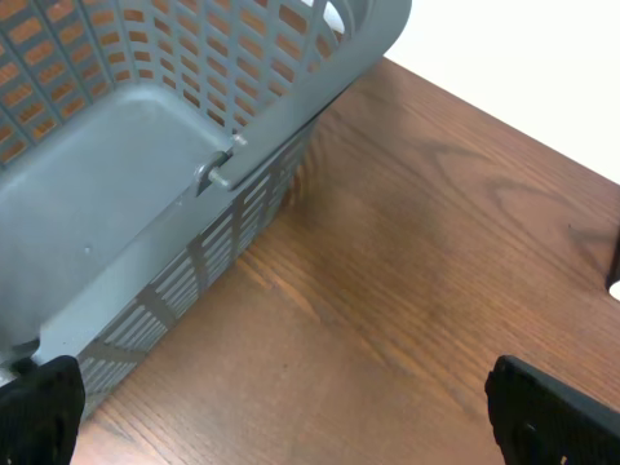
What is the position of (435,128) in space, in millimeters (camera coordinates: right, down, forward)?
(157, -131, 538)

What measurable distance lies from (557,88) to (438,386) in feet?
1.185

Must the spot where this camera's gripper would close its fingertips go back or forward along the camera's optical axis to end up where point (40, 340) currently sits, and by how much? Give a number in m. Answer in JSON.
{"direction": "forward", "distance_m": 0.033}

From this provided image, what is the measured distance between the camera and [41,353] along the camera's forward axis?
12.7 centimetres

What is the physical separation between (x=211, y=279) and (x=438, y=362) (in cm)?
24.1

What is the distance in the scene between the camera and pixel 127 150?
435mm

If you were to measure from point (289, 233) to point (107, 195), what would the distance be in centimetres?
19.3

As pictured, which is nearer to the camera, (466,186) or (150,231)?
(150,231)

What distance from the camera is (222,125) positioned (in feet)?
1.478

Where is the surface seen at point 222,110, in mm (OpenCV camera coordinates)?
(-91, -127, 431)

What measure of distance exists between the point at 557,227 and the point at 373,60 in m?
0.418

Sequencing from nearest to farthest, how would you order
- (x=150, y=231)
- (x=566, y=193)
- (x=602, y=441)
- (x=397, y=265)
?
(x=602, y=441), (x=150, y=231), (x=397, y=265), (x=566, y=193)

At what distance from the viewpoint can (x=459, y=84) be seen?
0.555m

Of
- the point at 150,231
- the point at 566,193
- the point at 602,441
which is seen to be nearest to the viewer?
the point at 602,441

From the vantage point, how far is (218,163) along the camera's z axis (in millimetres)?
158

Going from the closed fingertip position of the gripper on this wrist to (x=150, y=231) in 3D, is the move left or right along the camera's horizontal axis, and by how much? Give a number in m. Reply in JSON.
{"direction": "left", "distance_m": 0.049}

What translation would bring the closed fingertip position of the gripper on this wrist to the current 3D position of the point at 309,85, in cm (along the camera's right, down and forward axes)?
(0.7, -9.5, 8.0)

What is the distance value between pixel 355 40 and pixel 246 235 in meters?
0.195

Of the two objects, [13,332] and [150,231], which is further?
[13,332]

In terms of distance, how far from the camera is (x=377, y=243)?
466 millimetres

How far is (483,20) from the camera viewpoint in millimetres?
478

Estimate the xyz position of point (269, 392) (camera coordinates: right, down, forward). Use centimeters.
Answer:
(-3.9, 15.0, 39.2)

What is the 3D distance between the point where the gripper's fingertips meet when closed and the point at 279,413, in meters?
0.321

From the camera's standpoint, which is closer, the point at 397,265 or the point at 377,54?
the point at 377,54

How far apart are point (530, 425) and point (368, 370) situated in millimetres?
351

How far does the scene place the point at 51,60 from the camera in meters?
0.362

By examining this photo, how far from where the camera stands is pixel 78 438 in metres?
0.353
